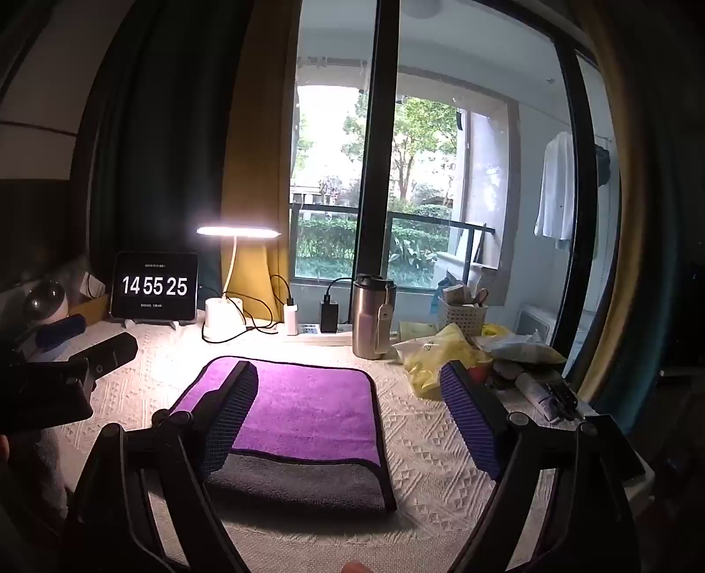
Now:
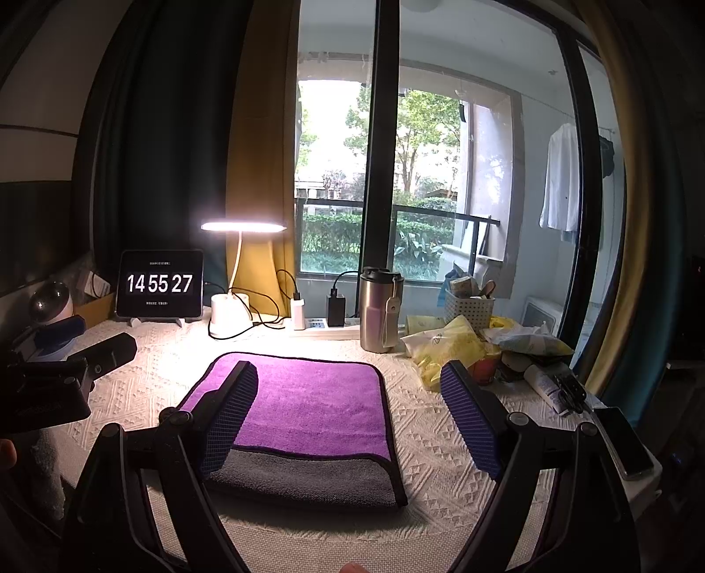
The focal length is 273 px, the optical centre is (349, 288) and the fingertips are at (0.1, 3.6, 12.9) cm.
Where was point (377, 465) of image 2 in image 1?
[366, 470]
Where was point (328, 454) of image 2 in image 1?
[318, 458]
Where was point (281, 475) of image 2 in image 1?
[271, 478]
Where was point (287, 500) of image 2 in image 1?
[277, 503]
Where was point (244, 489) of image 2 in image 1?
[234, 491]
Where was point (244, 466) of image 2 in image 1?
[235, 468]
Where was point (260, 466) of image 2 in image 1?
[250, 468]
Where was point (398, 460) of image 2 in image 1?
[388, 465]
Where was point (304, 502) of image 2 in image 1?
[293, 505]
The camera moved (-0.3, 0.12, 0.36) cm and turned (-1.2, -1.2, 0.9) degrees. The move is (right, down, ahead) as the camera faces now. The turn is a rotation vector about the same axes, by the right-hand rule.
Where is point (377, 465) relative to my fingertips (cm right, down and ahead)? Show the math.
Same point in image 1: (366, 470)
Lens distortion: too large to triangulate
Depth ~ 25.0 cm
Right of the camera ~ 3.1 cm
Down from the camera ~ 19.3 cm
Offset = (right, down, depth) - fingertips = (3.1, 19.3, 25.0) - (0.1, 3.6, 12.9) = (3.0, 15.7, 12.1) cm
Is that point where the fingertips would close? no
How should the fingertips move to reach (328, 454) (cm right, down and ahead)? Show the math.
Same point in image 1: (318, 458)
Lens distortion: too large to triangulate
Depth ~ 27.3 cm
Right of the camera ~ -2.4 cm
Down from the camera ~ 19.3 cm
Offset = (right, down, depth) - fingertips = (-2.4, 19.3, 27.3) - (0.1, 3.6, 12.9) = (-2.5, 15.7, 14.4) cm
Is that point where the fingertips would close? no
